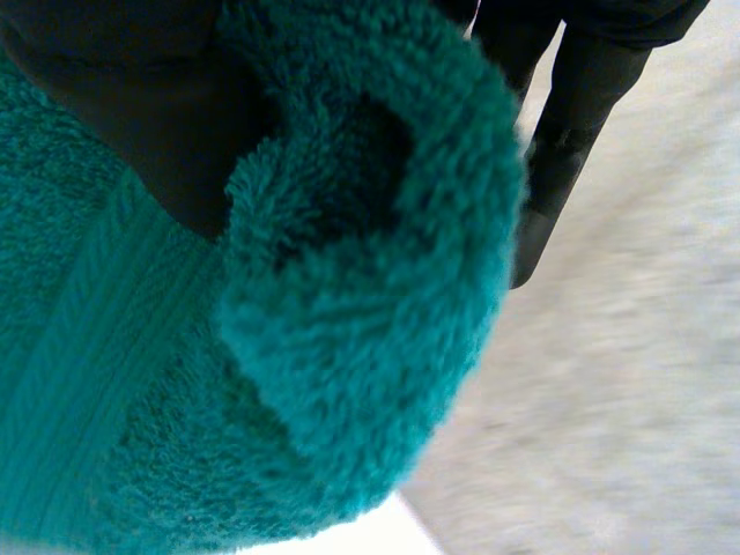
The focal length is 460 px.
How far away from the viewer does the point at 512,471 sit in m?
0.53

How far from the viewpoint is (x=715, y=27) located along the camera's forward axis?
1.890 ft

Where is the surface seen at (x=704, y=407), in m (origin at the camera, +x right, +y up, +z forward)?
(0.360, -0.142, 0.479)

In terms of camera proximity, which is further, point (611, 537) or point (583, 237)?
point (583, 237)

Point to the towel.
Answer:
(347,335)

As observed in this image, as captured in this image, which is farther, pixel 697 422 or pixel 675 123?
pixel 675 123

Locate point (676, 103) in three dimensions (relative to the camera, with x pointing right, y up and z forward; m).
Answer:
(0.392, 0.215, 0.569)

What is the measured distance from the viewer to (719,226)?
518mm

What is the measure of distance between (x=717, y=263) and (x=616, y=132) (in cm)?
20.1

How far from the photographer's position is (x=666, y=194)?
54.6cm

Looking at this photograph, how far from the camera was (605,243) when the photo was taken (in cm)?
55.7

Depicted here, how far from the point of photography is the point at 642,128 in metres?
0.58

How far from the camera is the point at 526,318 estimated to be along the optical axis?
567 millimetres

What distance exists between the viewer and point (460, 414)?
56.5 cm

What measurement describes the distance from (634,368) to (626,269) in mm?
116

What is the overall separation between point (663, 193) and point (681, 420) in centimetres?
26.3

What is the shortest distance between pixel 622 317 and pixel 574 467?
0.594ft
